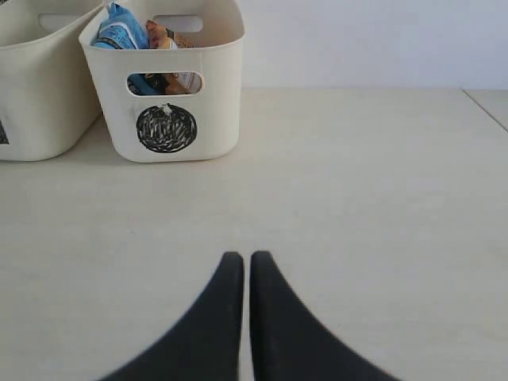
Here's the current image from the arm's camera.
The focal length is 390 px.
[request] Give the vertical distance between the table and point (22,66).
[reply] around 12.2cm
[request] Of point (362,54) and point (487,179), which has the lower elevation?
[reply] point (487,179)
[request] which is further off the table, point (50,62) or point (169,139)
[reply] point (50,62)
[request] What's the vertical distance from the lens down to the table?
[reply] around 26.9cm
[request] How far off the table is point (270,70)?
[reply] around 3.2cm
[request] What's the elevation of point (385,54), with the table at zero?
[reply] around 5.9cm
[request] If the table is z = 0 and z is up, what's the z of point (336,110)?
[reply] around 0.0cm
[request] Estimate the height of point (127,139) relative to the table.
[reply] around 3.5cm
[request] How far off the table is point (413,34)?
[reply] around 9.0cm
